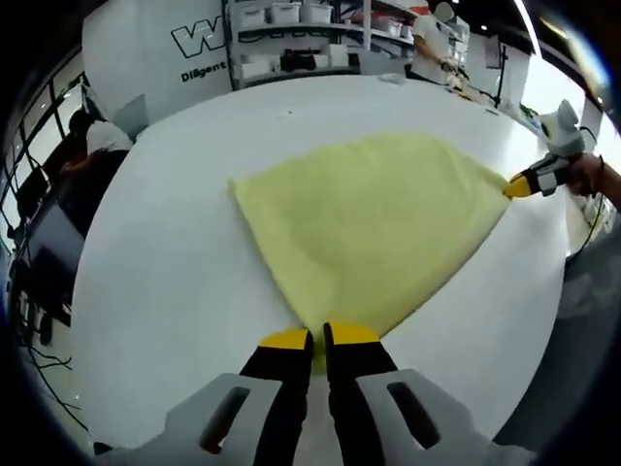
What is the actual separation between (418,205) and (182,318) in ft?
0.80

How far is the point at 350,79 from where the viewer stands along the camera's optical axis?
31.52 inches

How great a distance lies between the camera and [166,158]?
320 mm

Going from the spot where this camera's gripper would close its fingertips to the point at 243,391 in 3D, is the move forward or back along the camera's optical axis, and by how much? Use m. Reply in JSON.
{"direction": "back", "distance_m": 0.072}

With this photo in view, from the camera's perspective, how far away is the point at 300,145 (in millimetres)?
289

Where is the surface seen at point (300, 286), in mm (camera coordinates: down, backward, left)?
(39, -147, 11)

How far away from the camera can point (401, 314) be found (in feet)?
0.42

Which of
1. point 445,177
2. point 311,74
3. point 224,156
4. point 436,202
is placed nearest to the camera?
point 436,202

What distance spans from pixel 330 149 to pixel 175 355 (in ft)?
0.95

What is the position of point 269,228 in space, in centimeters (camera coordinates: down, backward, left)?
(-0.4, -18.3, 4.1)

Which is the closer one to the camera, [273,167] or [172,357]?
[172,357]

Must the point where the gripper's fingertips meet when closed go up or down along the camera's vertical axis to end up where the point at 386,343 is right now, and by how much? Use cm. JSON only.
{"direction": "down", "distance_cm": 2.3}

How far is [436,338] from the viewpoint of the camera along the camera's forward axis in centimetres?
11.4

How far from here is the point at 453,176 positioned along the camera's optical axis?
230 mm

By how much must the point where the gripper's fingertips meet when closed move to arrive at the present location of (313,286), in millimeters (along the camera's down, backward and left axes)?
(-11, -22, -2)

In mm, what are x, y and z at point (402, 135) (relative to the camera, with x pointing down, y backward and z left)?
(-167, -303, -150)

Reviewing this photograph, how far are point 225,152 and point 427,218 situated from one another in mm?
303

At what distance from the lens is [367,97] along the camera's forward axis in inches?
19.96

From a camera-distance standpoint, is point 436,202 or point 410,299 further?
point 436,202

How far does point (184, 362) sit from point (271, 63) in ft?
7.43

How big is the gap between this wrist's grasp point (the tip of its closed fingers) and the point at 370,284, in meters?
0.05

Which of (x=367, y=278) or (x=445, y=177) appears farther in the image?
(x=445, y=177)

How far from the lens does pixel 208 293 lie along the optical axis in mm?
145

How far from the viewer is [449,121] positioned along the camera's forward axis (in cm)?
41.3

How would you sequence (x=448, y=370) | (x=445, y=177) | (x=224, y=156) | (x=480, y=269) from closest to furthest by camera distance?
(x=448, y=370) < (x=480, y=269) < (x=445, y=177) < (x=224, y=156)

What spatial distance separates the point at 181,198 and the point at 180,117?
60.2 cm

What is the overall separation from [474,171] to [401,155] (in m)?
0.14
